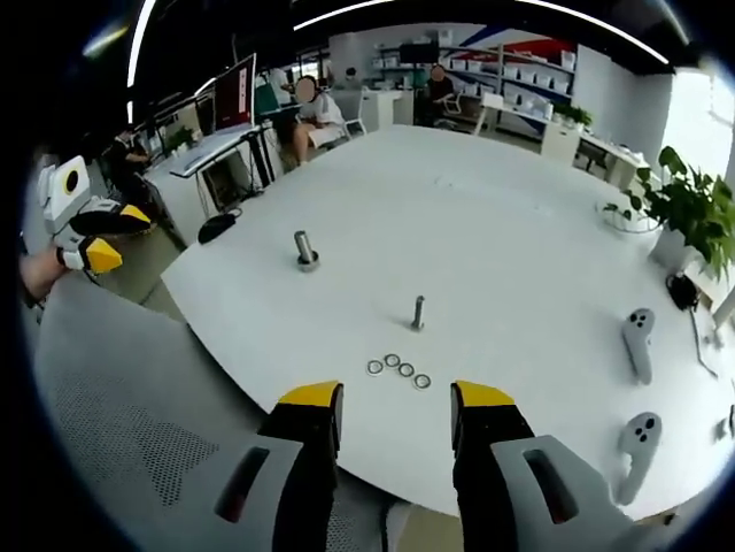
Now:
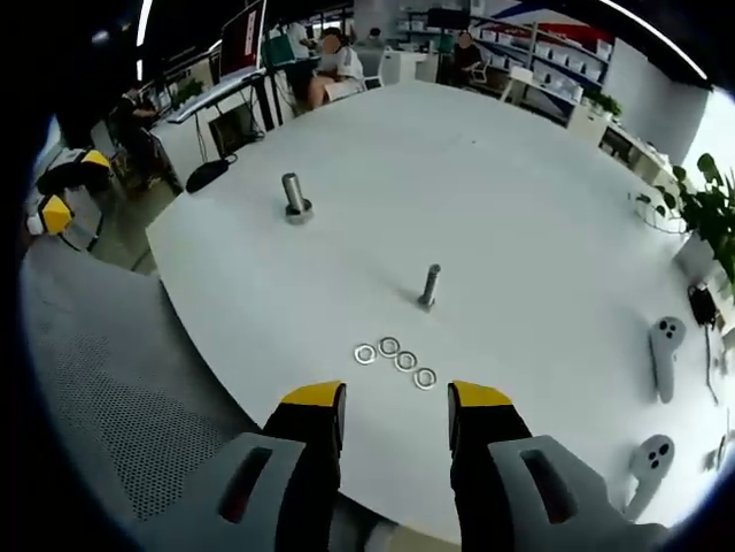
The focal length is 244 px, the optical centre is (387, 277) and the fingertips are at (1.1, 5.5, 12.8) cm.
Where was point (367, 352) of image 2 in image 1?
[375, 366]
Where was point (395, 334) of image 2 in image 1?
[396, 351]
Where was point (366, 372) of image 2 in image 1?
[376, 381]
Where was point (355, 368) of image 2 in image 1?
[367, 379]
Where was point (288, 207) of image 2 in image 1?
[299, 258]
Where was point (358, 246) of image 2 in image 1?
[360, 286]
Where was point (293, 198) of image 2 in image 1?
[304, 251]
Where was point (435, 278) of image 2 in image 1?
[422, 306]
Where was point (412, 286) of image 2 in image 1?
[405, 315]
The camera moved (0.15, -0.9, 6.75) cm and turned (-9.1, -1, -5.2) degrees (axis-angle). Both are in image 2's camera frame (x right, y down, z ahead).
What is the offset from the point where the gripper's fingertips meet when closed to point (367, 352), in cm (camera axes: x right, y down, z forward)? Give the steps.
Match in image 1: (375, 366)
Lens distortion: too large to triangulate
Estimated depth ≈ 20.6 cm
Right of the camera ≈ -1.8 cm
Down from the camera ≈ 6.5 cm
From the fingertips = (right, down, depth) - fingertips = (-1.8, 6.5, 20.6) - (1.1, 5.5, 12.8) = (-2.9, 1.0, 7.8) cm
Would the fingertips close on that exact spot? no
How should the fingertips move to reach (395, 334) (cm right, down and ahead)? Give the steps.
Match in image 1: (396, 351)
Lens distortion: too large to triangulate
Estimated depth ≈ 21.5 cm
Right of the camera = (x - centre x) × depth / focal length = (395 - 387) × 21.5 / 244 = 0.7 cm
Down from the camera = (y - centre y) × depth / focal length = (334 - 277) × 21.5 / 244 = 5.0 cm
From the fingertips = (right, down, depth) - fingertips = (0.7, 5.0, 21.5) - (1.1, 5.5, 12.8) = (-0.4, -0.5, 8.7) cm
Would the fingertips close on that exact spot? no
